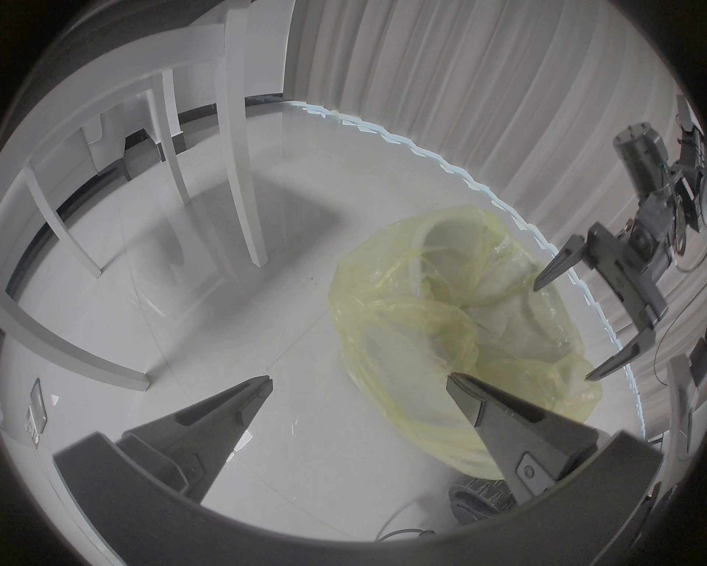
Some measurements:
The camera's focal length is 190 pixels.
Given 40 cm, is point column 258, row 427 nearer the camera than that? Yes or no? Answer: Yes
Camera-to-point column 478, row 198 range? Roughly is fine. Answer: 89 cm
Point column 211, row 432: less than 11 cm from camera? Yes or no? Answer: Yes
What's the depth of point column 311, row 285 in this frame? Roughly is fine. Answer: 38 cm
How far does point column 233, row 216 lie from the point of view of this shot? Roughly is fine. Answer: 44 cm
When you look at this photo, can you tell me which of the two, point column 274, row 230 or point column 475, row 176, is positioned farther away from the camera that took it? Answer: Point column 475, row 176
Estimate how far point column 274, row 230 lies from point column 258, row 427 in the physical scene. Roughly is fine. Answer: 41 cm
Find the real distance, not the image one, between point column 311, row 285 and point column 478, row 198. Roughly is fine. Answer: 105 cm
